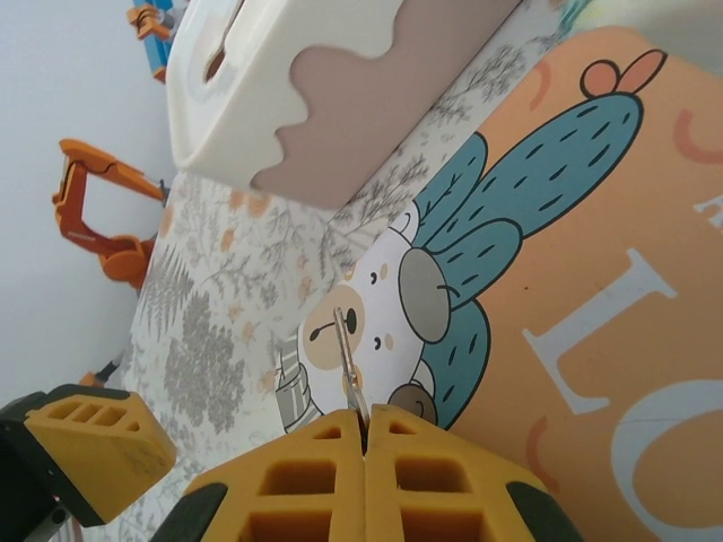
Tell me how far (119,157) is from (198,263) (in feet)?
0.802

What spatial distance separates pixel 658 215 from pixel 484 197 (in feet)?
0.108

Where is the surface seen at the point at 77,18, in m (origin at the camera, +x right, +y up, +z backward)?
(-0.316, 0.279, -0.488)

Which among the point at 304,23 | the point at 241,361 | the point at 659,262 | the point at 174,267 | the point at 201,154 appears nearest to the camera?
the point at 659,262

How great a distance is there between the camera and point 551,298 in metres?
0.077

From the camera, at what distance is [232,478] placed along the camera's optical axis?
0.215 ft

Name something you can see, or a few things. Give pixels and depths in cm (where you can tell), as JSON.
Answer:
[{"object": "thin silver key", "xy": [346, 350]}, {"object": "box lid", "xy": [588, 282], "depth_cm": 7.3}]

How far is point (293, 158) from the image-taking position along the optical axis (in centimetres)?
20.7

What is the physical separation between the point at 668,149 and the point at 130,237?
614 mm

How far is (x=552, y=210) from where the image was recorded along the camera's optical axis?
0.080 m

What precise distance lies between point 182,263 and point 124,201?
0.193 m

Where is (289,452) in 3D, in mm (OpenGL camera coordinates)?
(-12, -30, -73)

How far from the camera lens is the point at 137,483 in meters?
0.176

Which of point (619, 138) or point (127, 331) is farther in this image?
point (127, 331)

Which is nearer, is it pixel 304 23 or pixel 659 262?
pixel 659 262

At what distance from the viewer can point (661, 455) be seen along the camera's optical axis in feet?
0.205

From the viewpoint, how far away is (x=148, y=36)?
533mm

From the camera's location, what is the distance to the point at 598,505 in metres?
0.068
